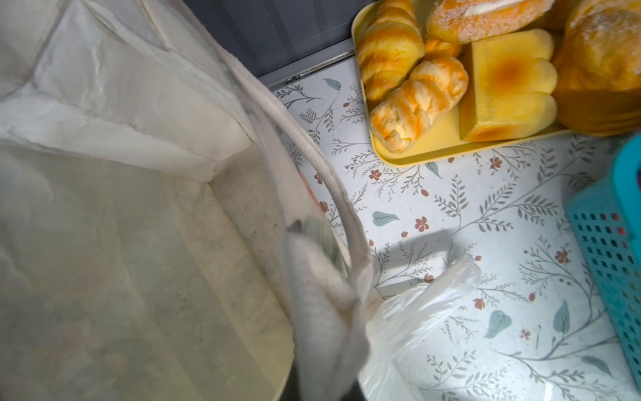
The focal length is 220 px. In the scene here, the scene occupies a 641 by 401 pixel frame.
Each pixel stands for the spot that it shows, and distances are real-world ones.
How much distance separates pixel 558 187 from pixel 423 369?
243 millimetres

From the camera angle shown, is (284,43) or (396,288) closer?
(396,288)

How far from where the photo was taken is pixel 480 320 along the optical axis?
0.251 metres

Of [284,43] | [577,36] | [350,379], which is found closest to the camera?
[350,379]

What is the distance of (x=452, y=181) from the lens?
0.274 meters

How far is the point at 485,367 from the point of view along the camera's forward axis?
24.6 cm

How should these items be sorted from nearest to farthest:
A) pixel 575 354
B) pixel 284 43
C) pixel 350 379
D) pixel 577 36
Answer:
pixel 350 379 → pixel 577 36 → pixel 575 354 → pixel 284 43

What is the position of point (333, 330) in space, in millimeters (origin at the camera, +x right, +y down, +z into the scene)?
(4, 37, 69)

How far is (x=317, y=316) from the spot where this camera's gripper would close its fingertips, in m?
0.032

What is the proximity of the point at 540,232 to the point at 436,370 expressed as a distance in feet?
0.608

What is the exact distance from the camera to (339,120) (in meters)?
0.315

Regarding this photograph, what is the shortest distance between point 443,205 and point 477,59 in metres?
0.148

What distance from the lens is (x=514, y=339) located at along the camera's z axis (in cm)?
24.3

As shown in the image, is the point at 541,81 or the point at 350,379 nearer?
the point at 350,379

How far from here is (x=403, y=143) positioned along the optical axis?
0.850 feet

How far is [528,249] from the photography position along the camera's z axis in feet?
0.814

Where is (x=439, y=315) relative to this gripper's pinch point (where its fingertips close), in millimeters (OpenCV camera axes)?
(128, 64, 146)

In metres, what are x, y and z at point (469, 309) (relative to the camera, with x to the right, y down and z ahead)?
(0.170, 0.115, 0.255)

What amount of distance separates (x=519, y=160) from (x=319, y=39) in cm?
30.7

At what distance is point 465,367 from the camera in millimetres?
250

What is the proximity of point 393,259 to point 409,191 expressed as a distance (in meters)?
0.082

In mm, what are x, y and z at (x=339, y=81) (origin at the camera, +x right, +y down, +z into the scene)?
(26, -160, 321)

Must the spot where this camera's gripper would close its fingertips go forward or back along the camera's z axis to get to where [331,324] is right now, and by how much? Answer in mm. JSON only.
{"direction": "back", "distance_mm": 25}

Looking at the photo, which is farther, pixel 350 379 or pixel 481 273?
pixel 481 273

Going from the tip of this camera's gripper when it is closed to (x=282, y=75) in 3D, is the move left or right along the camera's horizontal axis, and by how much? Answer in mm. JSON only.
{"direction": "left", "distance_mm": 60}

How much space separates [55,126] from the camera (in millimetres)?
123

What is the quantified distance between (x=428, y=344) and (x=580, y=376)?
0.465 ft
